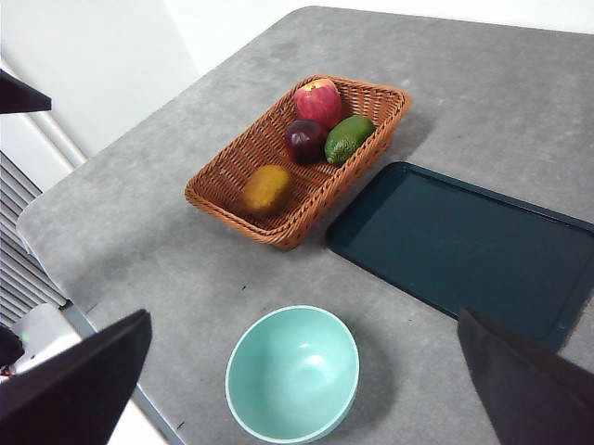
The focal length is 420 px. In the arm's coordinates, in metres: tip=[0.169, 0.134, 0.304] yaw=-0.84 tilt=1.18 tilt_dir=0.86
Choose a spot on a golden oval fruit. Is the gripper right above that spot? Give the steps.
Golden oval fruit: pixel (265, 187)
Spot straight below the gripper: below the picture
Offset right in the picture ≈ -0.117 m
Offset up in the picture ≈ 0.338 m
Picture right, in the arm's axes = (cos(yaw), sin(yaw)) = (cos(-0.84), sin(-0.84)) = (0.667, -0.745)
Picture up, in the arm's axes = (-sin(yaw), cos(yaw)) = (0.745, 0.667)
Move = offset right × picture right + offset up × picture up = -0.117 × (0.667, -0.745) + 0.338 × (0.745, 0.667) = (0.174, 0.313) m
Target = tip + move = (0.169, 0.134) + (0.174, 0.313) = (0.343, 0.447) m
Length of the move = √(0.174² + 0.313²) = 0.358 m
Lined up (within 0.02 m)? 0.358 ≥ 0.02, so no
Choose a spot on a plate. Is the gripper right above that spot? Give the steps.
Plate: pixel (465, 245)
Spot straight below the gripper: below the picture
Offset right in the picture ≈ 0.100 m
Offset up in the picture ≈ 0.238 m
Picture right, in the arm's axes = (cos(yaw), sin(yaw)) = (cos(-0.84), sin(-0.84)) = (0.667, -0.745)
Picture up, in the arm's axes = (-sin(yaw), cos(yaw)) = (0.745, 0.667)
Move = offset right × picture right + offset up × picture up = 0.100 × (0.667, -0.745) + 0.238 × (0.745, 0.667) = (0.244, 0.084) m
Target = tip + move = (0.169, 0.134) + (0.244, 0.084) = (0.413, 0.218) m
Length of the move = √(0.244² + 0.084²) = 0.258 m
Lined up (within 0.02 m)? 0.258 ≥ 0.02, so no
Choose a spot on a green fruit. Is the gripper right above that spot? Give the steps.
Green fruit: pixel (347, 137)
Spot straight below the gripper: below the picture
Offset right in the picture ≈ -0.006 m
Offset up in the picture ≈ 0.396 m
Picture right, in the arm's axes = (cos(yaw), sin(yaw)) = (cos(-0.84), sin(-0.84)) = (0.667, -0.745)
Picture up, in the arm's axes = (-sin(yaw), cos(yaw)) = (0.745, 0.667)
Move = offset right × picture right + offset up × picture up = -0.006 × (0.667, -0.745) + 0.396 × (0.745, 0.667) = (0.291, 0.269) m
Target = tip + move = (0.169, 0.134) + (0.291, 0.269) = (0.460, 0.403) m
Length of the move = √(0.291² + 0.269²) = 0.396 m
Lined up (within 0.02 m)? 0.396 ≥ 0.02, so no
